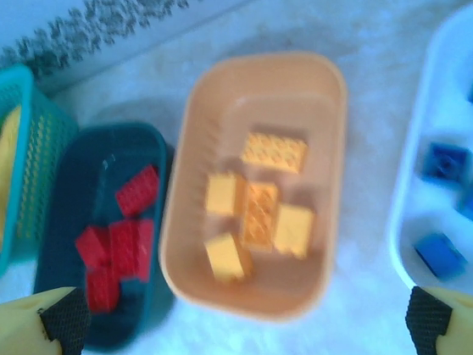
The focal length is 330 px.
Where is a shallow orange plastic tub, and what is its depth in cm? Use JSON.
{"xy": [286, 94], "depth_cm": 37.4}
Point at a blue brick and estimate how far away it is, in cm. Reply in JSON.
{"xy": [436, 251], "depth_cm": 26.4}
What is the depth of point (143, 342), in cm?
38.3
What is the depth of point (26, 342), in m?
0.068
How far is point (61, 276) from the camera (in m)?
0.401
